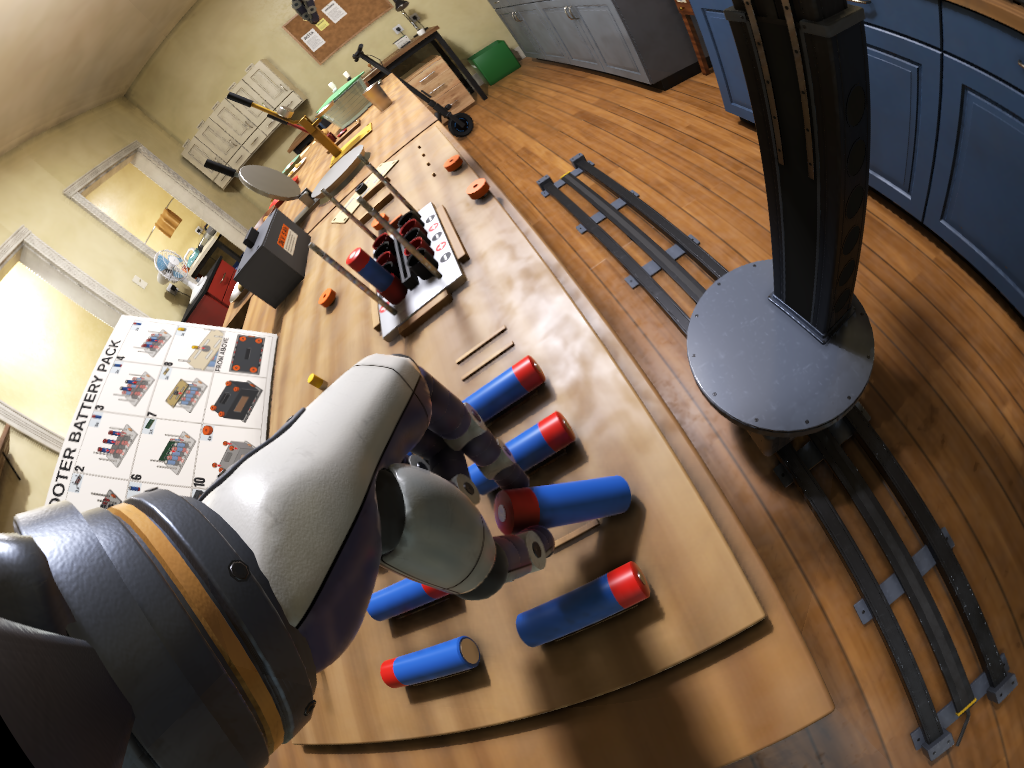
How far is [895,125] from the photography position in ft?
2.126

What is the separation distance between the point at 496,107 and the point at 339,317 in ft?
10.775

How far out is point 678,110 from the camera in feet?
5.656

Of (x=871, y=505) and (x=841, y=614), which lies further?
(x=871, y=505)

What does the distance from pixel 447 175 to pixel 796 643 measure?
62.3cm

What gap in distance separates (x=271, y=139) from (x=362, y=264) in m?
4.345

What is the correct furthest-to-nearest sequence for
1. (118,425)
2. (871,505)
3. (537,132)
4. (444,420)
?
(537,132) > (871,505) > (118,425) > (444,420)

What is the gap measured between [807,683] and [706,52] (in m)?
2.809

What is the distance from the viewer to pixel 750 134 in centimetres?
140.3

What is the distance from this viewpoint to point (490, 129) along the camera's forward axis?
8.907ft

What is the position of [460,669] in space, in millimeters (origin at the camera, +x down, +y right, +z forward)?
(165, -30, 199)

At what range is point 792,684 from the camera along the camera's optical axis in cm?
13.1

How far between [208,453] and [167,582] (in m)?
0.512

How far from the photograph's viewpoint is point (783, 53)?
317 millimetres

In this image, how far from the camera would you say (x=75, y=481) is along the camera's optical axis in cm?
28.5

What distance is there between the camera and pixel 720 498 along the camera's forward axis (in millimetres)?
199

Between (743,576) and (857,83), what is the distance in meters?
0.590

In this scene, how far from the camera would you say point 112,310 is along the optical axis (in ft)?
5.238

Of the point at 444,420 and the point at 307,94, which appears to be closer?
the point at 444,420

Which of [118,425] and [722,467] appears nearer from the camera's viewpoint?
[118,425]

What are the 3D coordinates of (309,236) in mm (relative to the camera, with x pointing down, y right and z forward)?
(-311, -426, 764)

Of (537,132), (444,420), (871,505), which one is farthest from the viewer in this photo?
(537,132)

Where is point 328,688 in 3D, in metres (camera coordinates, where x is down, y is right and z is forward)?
(0.248, -0.150, 0.251)
